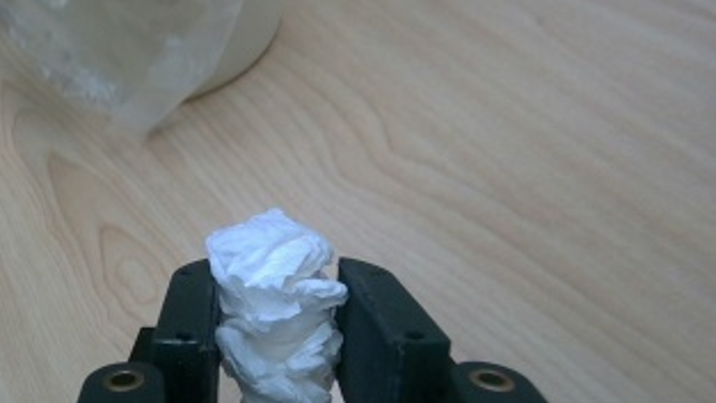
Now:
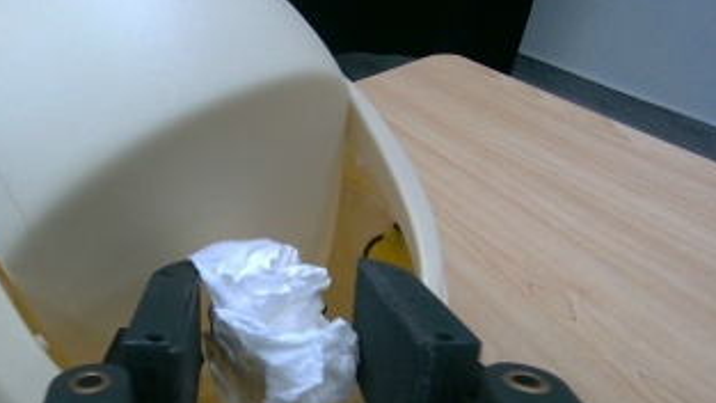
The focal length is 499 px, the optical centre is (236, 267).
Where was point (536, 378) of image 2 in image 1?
on the gripper
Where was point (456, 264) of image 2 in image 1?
out of view
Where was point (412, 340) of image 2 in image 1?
on the gripper
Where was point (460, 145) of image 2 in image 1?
out of view
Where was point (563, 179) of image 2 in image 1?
out of view
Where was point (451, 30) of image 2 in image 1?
out of view
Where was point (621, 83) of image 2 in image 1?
out of view
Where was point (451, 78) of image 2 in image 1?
out of view
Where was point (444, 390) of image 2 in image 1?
on the gripper
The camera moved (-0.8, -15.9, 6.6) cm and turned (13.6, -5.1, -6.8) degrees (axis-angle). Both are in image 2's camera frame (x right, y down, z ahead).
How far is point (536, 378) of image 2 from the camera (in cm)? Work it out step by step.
In image 1: it moves with the camera, so can't triangulate
Depth ≈ 6.6 cm
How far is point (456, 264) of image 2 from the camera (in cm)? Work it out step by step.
In image 1: out of view, so can't triangulate
Depth ≈ 30.7 cm
